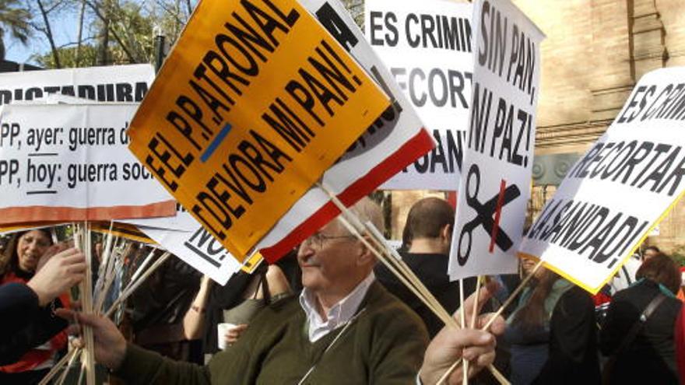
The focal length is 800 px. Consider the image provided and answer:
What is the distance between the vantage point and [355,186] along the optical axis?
2.69m

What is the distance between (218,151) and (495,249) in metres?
1.03

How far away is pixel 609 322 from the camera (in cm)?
485

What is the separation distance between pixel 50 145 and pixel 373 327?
78.7 inches

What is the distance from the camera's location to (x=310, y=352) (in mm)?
3029

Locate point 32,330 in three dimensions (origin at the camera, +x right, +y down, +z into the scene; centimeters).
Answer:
(-146, 65, 377)

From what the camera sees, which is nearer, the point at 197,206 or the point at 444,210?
the point at 197,206

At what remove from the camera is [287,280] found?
207 inches

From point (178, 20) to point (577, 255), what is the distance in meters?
23.4

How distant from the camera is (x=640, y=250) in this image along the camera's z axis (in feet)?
38.8

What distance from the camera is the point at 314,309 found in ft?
10.5

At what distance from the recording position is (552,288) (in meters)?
4.50

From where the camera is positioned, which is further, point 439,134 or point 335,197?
point 439,134

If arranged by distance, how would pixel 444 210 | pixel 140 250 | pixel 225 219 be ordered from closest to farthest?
1. pixel 225 219
2. pixel 444 210
3. pixel 140 250

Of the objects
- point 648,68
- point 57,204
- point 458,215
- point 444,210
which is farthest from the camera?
point 648,68

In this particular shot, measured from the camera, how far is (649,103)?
115 inches

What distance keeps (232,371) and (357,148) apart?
45.0 inches

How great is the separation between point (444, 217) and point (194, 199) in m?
2.05

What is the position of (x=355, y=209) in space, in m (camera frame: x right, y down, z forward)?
(0.05, 0.07, 3.11)

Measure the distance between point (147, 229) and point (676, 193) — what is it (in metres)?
2.56

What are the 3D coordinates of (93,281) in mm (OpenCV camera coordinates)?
(-2476, 883, 7969)

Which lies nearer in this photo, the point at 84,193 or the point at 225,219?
the point at 225,219

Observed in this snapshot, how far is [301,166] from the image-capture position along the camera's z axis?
2.71 m
